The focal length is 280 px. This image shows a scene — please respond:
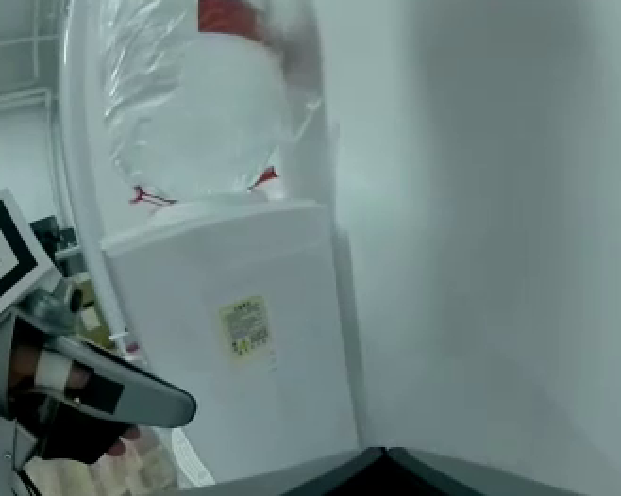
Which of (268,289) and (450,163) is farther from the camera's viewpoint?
(268,289)

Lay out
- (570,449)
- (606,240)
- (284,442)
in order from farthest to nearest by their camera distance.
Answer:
(284,442) > (570,449) > (606,240)

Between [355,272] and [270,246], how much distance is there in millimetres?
139

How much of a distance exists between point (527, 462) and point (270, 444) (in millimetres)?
384

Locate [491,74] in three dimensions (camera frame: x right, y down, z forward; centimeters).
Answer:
(16.2, -18.3, 23.4)

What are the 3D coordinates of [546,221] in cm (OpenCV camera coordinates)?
(21.9, -3.7, 21.6)

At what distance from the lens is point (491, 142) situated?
24.7cm

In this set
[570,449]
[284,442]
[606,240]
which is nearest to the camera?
[606,240]

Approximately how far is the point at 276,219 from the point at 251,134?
11.1cm

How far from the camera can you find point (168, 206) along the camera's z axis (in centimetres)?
38.0

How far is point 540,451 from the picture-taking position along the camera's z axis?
0.23 m

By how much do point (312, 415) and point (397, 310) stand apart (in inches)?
8.53

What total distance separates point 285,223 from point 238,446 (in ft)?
0.97

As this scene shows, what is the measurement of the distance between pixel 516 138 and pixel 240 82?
1.004 ft

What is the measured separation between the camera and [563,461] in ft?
0.67

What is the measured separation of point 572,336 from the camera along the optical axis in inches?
7.92

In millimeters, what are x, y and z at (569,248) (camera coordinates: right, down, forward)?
(239, -13, 201)

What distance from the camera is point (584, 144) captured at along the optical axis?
0.588 ft

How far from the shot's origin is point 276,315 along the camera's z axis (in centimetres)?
36.1

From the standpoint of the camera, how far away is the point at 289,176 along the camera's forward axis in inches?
17.31

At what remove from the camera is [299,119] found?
401 millimetres

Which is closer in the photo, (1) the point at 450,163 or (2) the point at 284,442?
(1) the point at 450,163
